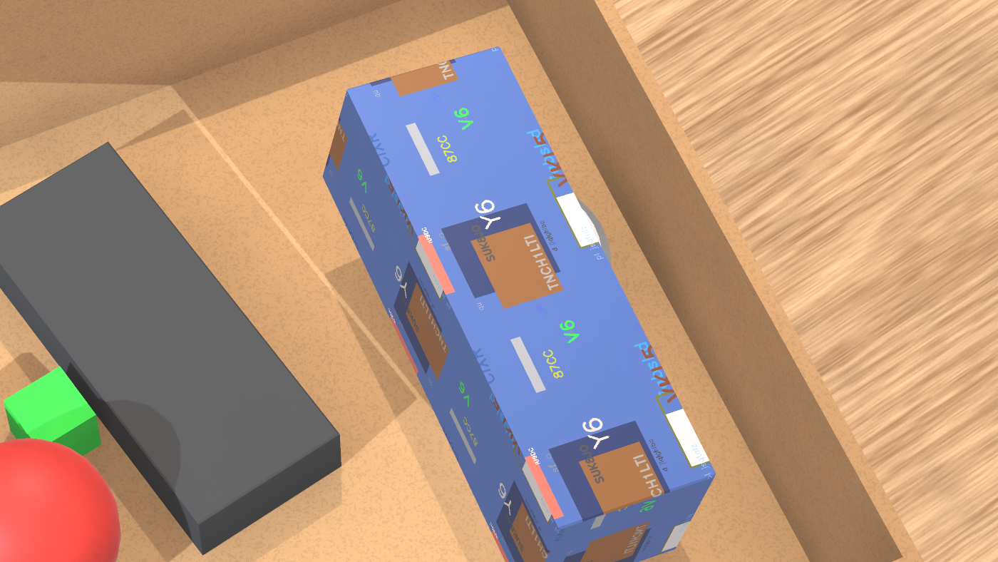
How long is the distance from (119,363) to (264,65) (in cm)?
18.2

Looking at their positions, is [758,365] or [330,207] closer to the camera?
[758,365]

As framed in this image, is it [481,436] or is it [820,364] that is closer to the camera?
[481,436]

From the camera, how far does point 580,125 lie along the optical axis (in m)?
1.592

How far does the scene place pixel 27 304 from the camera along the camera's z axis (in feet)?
5.004

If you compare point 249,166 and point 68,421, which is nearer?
point 68,421

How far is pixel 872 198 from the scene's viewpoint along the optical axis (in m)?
1.590

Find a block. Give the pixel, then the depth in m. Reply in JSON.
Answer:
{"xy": [53, 414], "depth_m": 1.496}

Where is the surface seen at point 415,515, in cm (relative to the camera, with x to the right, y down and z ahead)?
(-3.6, 10.0, 150.7)

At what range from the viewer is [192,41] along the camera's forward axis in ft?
5.206

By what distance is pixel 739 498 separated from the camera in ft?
4.965

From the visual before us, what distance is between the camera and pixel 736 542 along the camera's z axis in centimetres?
150.3

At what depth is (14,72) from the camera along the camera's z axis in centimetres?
154.7

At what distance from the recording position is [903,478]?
4.995ft

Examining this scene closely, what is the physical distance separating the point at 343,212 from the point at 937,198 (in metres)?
0.275

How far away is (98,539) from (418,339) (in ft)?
0.516

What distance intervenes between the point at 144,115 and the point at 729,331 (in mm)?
298

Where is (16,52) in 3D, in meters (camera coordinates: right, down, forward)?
(-0.210, -0.099, 1.534)
